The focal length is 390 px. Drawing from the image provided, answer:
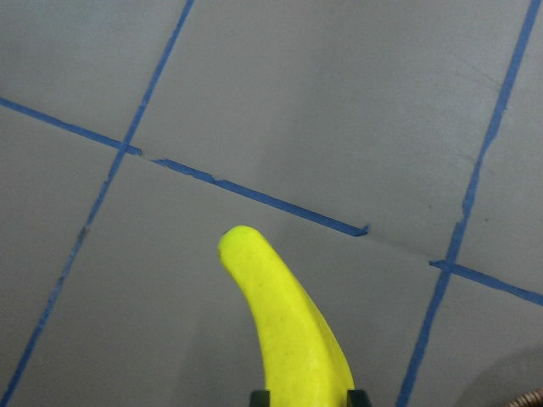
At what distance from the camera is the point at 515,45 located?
0.425 metres

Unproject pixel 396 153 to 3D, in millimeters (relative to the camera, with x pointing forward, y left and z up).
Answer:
(424, -134, 53)

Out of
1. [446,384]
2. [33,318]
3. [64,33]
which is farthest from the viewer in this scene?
[64,33]

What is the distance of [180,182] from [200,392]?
0.231 m

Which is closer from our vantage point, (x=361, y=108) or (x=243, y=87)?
(x=361, y=108)

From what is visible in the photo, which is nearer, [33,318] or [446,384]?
[446,384]

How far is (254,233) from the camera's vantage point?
248 millimetres

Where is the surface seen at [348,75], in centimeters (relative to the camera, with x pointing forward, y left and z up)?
(45.4, -8.8, 14.7)

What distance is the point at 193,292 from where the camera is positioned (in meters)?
0.432

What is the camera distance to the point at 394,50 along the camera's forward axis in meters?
0.450

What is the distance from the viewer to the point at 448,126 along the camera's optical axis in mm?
420

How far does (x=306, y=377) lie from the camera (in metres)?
0.149

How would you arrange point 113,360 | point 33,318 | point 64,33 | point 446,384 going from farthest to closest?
1. point 64,33
2. point 33,318
3. point 113,360
4. point 446,384

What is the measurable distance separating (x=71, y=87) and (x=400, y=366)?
52.3cm

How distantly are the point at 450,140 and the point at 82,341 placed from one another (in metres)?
0.463

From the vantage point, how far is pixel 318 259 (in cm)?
41.4

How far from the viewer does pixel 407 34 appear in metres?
0.452

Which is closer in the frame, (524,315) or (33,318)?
(524,315)

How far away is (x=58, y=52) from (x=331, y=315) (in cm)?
50.2

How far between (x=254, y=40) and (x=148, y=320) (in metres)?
0.357

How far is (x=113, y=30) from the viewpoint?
533 mm

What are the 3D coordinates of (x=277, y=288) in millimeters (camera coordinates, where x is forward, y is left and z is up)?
(197, -3, -44)

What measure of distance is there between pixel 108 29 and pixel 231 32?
178 mm
